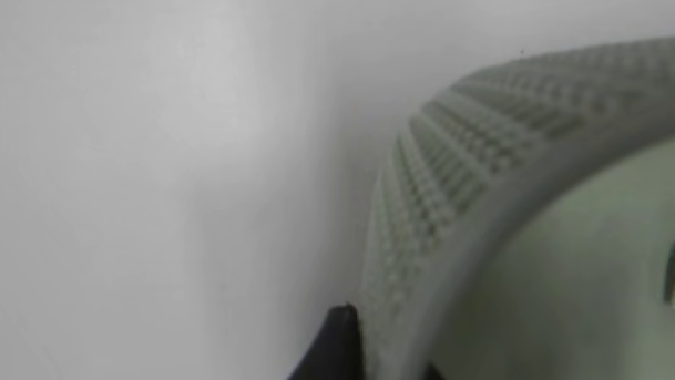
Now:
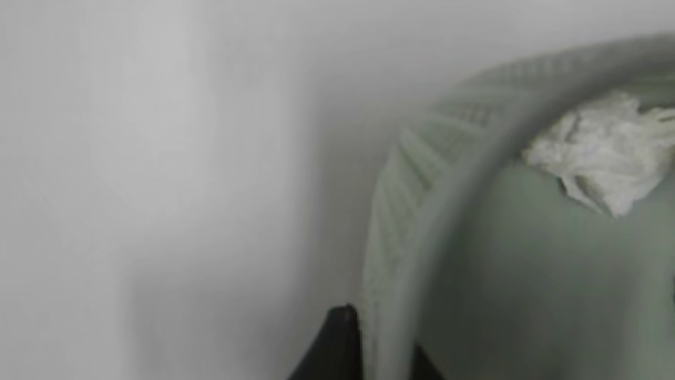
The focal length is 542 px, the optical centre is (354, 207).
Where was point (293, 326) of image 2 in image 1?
[310, 191]
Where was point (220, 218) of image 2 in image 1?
[247, 114]
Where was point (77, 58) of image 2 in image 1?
[134, 3]
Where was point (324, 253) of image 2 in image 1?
[326, 132]
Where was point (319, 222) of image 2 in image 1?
[320, 109]
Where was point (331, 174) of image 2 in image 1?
[325, 71]
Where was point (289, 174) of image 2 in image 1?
[294, 74]
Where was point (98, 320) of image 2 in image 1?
[167, 201]
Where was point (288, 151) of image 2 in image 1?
[292, 57]
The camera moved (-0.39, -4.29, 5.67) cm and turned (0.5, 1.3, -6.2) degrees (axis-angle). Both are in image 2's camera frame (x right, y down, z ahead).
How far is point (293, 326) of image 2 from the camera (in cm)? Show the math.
In image 1: (310, 191)
Lens distortion: small
With the camera's turn undone = (310, 191) rotated by (-0.5, -1.3, 6.2) degrees = (299, 190)
Disparity in y = 190 - 326 = -136 px
Pixels from centre = 190 - 207 = -17 px
Depth = (focal length * move down - pixels from centre * move ahead) / disparity = (542 * (-4.29) - (-17) * 5.67) / (-136) = (-2325.18 - (-96.39)) / (-136) = -2228.79 / (-136) = 16.4 cm
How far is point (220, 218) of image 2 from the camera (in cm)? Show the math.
In image 1: (247, 114)
Lens distortion: small
With the camera's turn undone = (247, 114) rotated by (-0.5, -1.3, 6.2) degrees = (245, 107)
Disparity in y = 107 - 218 = -111 px
Pixels from centre = 107 - 207 = -100 px
Depth = (focal length * move down - pixels from centre * move ahead) / disparity = (542 * (-4.29) - (-100) * 5.67) / (-111) = (-2325.18 - (-567)) / (-111) = -1758.18 / (-111) = 15.8 cm
